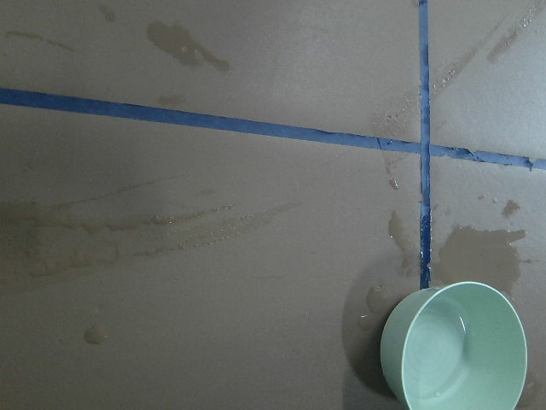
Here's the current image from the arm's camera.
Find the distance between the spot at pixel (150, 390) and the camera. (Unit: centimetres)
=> Estimated at 26.5 cm.
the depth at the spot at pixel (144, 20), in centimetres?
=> 27.9 cm from the camera.
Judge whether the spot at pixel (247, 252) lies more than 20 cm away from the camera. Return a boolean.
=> true
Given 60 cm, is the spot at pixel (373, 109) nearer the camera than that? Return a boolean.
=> true
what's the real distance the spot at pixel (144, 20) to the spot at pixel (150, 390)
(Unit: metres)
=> About 0.255 m.
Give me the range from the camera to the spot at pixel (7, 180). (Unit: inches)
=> About 9.7 in.
